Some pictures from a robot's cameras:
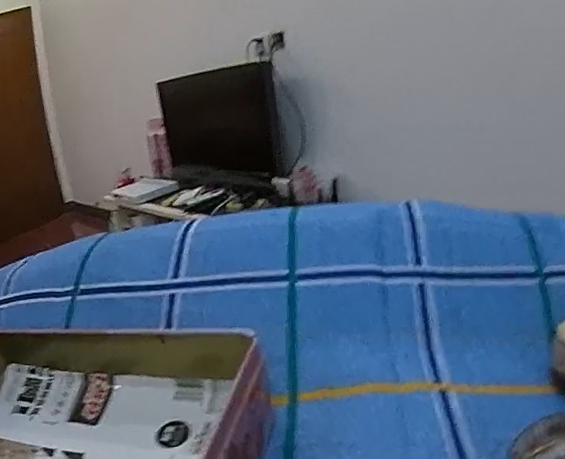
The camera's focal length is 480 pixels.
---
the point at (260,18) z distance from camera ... 5.9 feet
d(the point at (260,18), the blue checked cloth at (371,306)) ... 5.8 feet
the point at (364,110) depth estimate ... 5.1 feet
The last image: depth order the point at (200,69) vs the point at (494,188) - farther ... the point at (200,69)
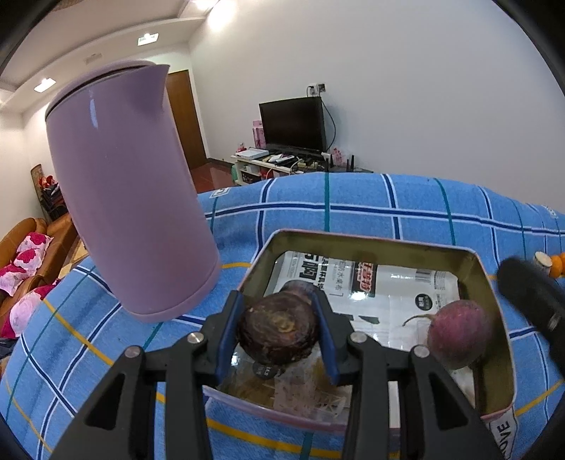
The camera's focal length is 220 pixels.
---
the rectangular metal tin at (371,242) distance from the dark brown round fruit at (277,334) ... 0.4 feet
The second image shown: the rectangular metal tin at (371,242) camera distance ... 0.6 feet
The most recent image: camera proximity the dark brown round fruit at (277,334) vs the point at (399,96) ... the dark brown round fruit at (277,334)
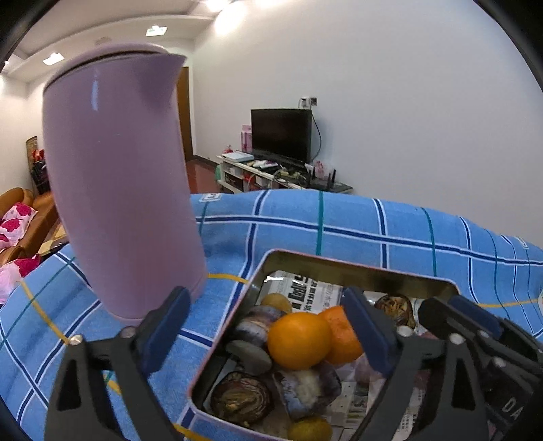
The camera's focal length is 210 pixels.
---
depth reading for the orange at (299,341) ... 0.3 feet
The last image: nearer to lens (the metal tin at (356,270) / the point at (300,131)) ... the metal tin at (356,270)
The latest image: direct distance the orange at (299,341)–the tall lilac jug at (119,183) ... 0.5 feet
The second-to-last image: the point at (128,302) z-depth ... 0.6 feet
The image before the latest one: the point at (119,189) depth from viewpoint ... 0.4 feet
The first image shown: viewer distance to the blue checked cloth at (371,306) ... 0.9 feet
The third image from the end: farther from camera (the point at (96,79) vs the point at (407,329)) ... the point at (96,79)
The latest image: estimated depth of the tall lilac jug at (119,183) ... 0.4 feet
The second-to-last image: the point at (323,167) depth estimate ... 4.6 feet
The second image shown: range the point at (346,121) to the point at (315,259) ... 5.0 feet
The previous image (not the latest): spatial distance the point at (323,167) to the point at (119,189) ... 4.7 feet
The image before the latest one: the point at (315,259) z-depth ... 0.7 feet
